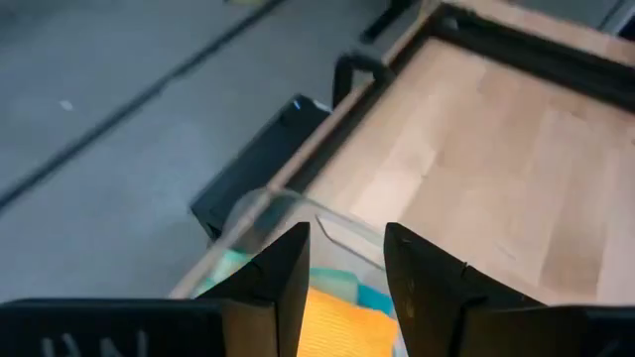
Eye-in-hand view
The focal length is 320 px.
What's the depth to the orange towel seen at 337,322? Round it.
Close to 7 in.
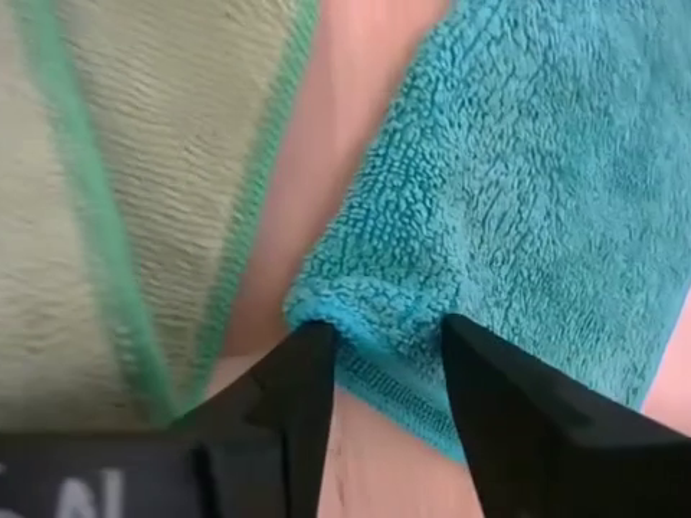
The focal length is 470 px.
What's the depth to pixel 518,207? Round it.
Close to 6 in.
